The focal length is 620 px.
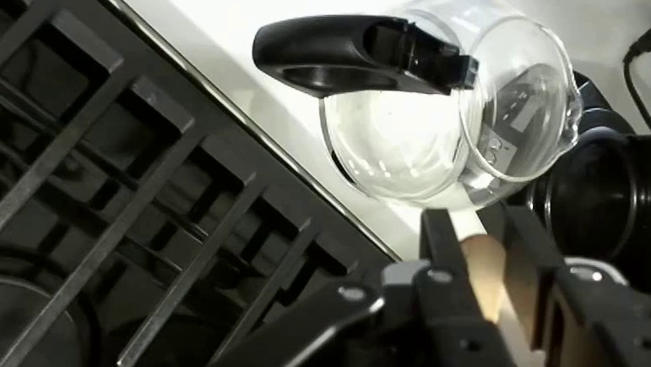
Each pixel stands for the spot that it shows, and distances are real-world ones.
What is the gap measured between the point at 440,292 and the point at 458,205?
408 millimetres

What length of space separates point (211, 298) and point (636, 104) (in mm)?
481

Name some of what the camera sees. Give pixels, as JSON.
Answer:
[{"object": "glass carafe", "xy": [406, 139]}]

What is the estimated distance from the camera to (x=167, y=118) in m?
0.374

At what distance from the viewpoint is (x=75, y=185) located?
1.244 ft

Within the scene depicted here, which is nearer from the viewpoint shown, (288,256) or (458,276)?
(458,276)

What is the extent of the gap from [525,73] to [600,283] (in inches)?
10.32

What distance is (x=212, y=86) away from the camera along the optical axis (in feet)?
1.343

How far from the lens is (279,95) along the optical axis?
436 millimetres

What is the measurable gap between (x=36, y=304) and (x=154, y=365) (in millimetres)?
81

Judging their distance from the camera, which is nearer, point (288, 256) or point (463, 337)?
point (463, 337)

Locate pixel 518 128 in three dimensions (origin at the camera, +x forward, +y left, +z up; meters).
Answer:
(0.364, -0.115, 0.033)

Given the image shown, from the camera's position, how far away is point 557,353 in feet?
0.426

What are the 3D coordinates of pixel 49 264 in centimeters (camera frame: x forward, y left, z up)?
(37.9, 16.2, -4.8)

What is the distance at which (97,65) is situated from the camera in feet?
1.176

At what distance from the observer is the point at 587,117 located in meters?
0.521

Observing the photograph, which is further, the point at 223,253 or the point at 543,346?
the point at 223,253

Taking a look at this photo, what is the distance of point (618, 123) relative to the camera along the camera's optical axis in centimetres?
54.4
